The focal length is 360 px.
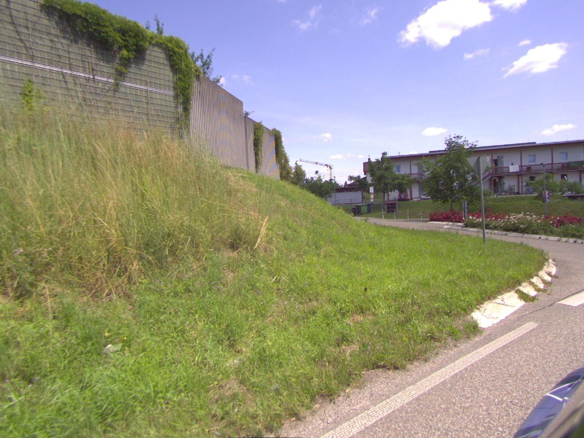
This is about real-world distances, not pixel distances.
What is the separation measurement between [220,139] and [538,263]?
396 inches

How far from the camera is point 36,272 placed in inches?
140

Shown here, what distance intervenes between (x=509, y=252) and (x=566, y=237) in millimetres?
11995

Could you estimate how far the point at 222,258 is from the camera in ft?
18.5

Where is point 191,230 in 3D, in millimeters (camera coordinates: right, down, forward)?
(-1559, 169, 5525)

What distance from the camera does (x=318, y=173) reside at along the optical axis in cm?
5524

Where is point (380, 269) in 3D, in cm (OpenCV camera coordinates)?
(182, 100, 768)

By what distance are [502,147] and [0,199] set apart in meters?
59.5

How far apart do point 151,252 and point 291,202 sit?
572 centimetres

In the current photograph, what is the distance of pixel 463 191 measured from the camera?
1323 inches

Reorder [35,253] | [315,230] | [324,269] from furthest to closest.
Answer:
[315,230]
[324,269]
[35,253]

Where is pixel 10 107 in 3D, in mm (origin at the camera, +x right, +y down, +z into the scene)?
(-5247, -1991, 6371)

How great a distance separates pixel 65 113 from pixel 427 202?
45.4m

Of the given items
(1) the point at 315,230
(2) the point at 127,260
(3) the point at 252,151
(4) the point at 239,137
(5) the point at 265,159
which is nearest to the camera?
(2) the point at 127,260

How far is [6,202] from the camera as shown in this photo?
12.7 feet

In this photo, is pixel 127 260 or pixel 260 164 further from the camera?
pixel 260 164

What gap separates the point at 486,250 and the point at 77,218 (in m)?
10.5

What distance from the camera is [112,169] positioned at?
561 centimetres

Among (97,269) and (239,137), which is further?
(239,137)

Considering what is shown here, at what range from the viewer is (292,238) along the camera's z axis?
7558mm

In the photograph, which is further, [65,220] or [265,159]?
[265,159]

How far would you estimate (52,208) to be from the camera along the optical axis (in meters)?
4.23

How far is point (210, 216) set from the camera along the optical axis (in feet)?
19.8
